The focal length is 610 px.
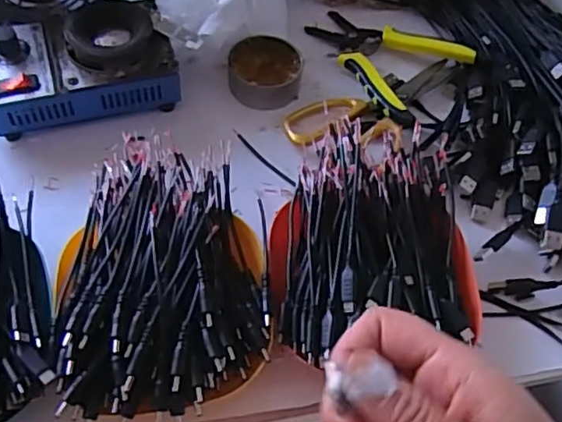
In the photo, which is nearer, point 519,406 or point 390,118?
point 519,406

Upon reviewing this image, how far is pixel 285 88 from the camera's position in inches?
21.06

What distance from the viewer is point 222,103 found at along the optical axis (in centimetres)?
53.4

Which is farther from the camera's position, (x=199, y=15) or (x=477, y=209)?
(x=199, y=15)

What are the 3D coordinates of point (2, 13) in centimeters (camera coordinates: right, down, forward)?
(-24.1, -17.1, 53.2)

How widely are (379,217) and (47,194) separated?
24.7cm

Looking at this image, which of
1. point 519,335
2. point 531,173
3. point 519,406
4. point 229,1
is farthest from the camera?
point 229,1

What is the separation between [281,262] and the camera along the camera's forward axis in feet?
1.34

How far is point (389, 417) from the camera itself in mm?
228

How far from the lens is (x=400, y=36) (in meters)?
0.56

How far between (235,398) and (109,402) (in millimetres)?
71

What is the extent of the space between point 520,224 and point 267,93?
0.23m

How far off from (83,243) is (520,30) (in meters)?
0.42

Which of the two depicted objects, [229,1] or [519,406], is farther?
[229,1]

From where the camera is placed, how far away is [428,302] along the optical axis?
0.39 m

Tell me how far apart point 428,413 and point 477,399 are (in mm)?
22

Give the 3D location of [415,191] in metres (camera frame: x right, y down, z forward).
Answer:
(0.094, -0.014, 0.429)

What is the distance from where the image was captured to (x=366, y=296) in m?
0.38

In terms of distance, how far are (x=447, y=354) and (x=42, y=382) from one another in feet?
0.75

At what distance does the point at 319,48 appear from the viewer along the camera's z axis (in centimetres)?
57.0

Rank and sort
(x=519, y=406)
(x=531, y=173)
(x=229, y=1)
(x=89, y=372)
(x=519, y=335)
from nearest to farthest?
(x=519, y=406)
(x=89, y=372)
(x=519, y=335)
(x=531, y=173)
(x=229, y=1)

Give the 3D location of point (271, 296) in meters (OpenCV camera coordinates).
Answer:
(-0.006, 0.055, 0.395)

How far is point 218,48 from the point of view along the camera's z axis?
1.693 ft
